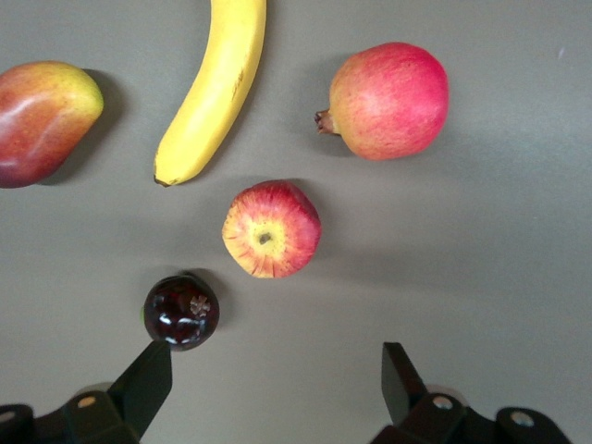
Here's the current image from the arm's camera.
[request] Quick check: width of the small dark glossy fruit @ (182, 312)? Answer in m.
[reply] 0.058 m
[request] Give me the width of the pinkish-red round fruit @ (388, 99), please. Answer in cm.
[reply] 7.5 cm
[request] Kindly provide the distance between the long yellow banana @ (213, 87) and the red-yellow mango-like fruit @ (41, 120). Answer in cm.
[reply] 12.3 cm
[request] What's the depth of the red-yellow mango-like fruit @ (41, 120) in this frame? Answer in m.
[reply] 0.247 m
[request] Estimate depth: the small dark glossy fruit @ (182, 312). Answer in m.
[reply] 0.276 m
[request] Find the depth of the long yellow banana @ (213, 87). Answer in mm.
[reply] 244 mm
